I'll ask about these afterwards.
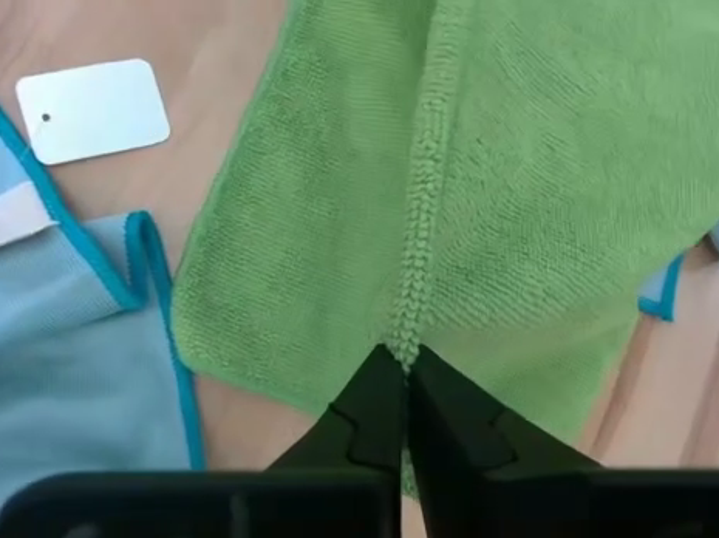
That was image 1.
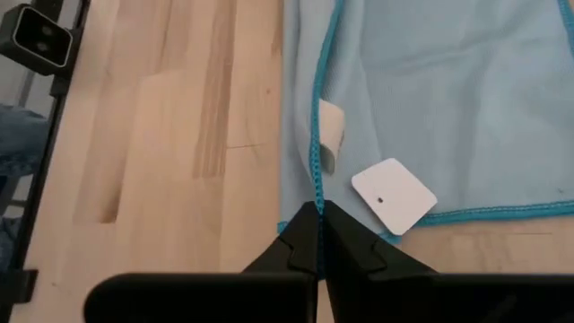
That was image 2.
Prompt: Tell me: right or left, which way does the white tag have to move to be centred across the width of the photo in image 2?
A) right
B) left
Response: B

